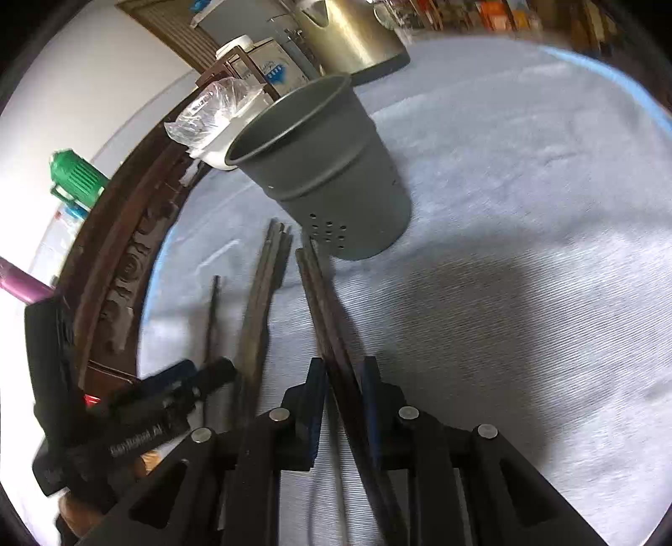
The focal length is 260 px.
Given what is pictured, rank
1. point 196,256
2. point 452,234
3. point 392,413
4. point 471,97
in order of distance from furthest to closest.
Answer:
point 196,256 > point 471,97 > point 452,234 > point 392,413

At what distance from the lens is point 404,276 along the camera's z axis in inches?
5.87

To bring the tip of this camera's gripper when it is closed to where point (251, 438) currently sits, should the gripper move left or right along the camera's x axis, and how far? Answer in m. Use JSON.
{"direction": "left", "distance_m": 0.027}

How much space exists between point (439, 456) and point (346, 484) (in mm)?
82

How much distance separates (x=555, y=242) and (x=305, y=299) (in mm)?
165

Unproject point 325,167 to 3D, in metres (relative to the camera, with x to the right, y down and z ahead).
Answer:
(-0.006, -0.057, 0.107)

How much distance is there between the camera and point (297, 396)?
9.0cm

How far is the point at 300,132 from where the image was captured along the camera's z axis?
8.9cm

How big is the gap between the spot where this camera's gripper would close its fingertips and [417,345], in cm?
4.1

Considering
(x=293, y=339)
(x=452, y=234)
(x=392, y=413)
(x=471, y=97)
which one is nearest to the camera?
(x=392, y=413)

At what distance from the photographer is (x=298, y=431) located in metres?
0.074

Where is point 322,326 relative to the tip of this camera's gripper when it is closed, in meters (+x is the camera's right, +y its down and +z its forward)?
(-0.010, -0.019, 0.013)

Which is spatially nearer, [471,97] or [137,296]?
[471,97]

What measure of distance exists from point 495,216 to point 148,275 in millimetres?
579

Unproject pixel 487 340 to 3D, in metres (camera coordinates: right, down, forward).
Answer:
(0.073, 0.022, 0.111)

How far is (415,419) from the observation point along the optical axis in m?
0.073

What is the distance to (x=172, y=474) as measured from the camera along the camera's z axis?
0.159 ft

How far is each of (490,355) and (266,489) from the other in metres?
0.110

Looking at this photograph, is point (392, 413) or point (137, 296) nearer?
point (392, 413)

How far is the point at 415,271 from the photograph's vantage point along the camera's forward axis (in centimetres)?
14.7

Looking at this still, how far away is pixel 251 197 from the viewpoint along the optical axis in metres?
0.290

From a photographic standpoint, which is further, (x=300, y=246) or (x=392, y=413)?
(x=300, y=246)

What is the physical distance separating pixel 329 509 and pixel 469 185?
8.77 inches

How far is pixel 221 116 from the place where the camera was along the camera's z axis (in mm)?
299

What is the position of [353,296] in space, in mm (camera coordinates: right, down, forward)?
(9, 1, 159)

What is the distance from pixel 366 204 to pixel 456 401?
0.360 feet

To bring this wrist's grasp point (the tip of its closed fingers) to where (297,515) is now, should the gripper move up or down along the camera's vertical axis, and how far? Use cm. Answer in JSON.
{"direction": "down", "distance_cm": 9.4}
